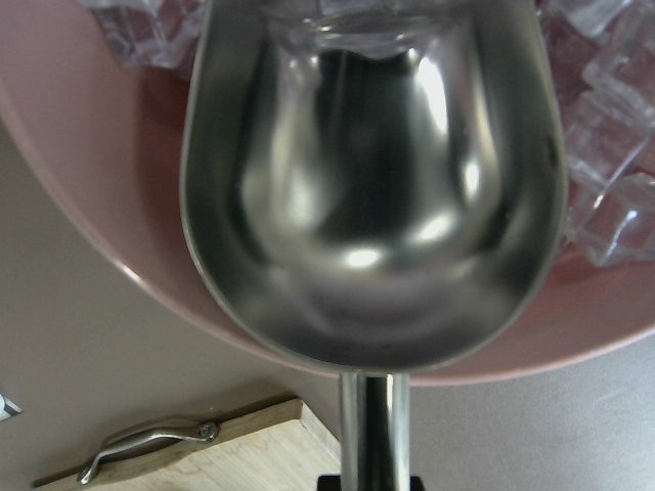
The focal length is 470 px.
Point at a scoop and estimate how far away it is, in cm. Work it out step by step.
Location: (374, 176)
Endpoints: (189, 245), (556, 245)
Span in the image = 556 - 189 = 367 px
Actual span ≈ 9.7 cm
Distance from the camera = focal length * actual span / span in the image = 470 * 9.7 / 367 = 12.4 cm
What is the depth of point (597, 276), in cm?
15.1
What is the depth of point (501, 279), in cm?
12.6
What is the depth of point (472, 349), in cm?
12.0
